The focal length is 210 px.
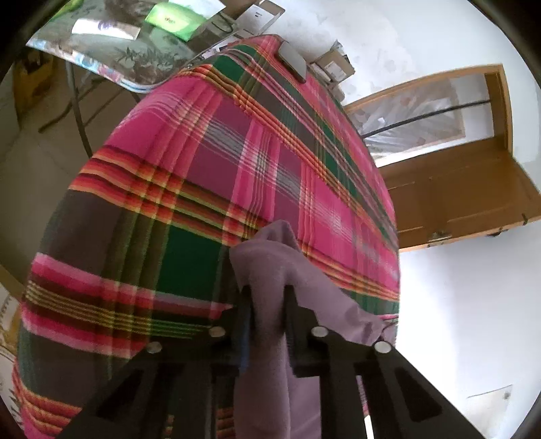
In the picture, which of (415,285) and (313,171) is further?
(415,285)

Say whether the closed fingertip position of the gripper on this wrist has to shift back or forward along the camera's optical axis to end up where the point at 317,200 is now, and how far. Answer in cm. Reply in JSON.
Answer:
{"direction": "forward", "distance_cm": 10.2}

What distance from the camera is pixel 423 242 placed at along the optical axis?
105.0cm

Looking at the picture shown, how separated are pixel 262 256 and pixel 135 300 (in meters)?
0.07

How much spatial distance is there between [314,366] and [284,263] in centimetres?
6.1

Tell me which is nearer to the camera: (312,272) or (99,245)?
(99,245)

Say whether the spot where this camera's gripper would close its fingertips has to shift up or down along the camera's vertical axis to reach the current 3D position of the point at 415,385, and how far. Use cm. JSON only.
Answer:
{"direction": "down", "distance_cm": 1.7}

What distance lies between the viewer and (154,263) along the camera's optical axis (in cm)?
9.6

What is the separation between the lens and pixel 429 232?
1.05 meters

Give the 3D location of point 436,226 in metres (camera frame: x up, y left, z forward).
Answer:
(0.069, -1.105, 1.036)

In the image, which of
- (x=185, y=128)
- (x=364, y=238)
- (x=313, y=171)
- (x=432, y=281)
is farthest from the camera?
(x=432, y=281)

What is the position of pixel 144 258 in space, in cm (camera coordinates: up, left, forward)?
(-1.1, 6.3, 9.3)

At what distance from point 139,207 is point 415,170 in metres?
2.02

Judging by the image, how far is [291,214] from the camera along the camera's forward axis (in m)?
0.19

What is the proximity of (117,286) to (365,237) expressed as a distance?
36.8 centimetres

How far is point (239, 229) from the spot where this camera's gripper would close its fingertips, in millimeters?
46

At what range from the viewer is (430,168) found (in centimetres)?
132.8

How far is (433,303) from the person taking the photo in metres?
1.06

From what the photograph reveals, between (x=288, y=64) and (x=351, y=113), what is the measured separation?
5.111 ft

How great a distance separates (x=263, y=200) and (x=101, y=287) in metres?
0.13

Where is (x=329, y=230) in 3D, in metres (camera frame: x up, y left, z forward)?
(0.007, -0.074, 0.243)

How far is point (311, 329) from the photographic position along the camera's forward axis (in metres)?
0.08

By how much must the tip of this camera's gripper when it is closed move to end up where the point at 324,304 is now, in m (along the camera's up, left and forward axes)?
(-0.016, -0.042, 0.016)

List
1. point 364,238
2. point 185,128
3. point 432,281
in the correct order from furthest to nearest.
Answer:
point 432,281 → point 364,238 → point 185,128

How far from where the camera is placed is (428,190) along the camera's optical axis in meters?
1.23

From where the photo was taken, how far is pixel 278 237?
5.39 inches

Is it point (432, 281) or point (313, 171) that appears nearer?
point (313, 171)
